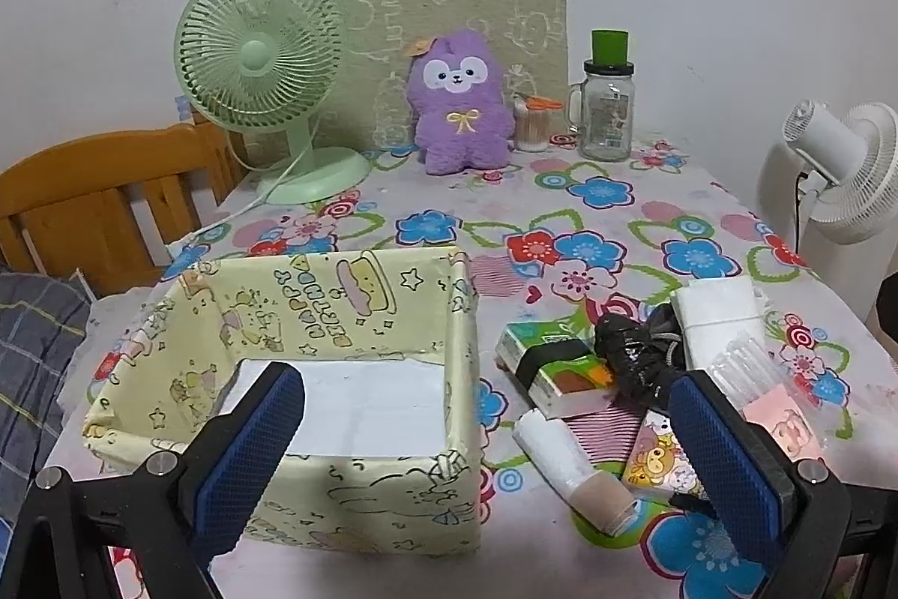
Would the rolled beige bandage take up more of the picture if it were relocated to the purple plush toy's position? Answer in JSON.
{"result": "no"}

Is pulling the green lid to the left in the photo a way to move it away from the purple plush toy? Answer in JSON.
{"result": "no"}

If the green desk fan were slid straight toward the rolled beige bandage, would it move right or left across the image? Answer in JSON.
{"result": "right"}

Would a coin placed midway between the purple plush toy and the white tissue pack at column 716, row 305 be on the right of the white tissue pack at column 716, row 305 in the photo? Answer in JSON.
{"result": "no"}

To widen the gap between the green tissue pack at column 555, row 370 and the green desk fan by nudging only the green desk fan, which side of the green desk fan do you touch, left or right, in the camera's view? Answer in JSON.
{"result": "right"}

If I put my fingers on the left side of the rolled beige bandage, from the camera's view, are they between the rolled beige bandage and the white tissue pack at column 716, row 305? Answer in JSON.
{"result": "no"}

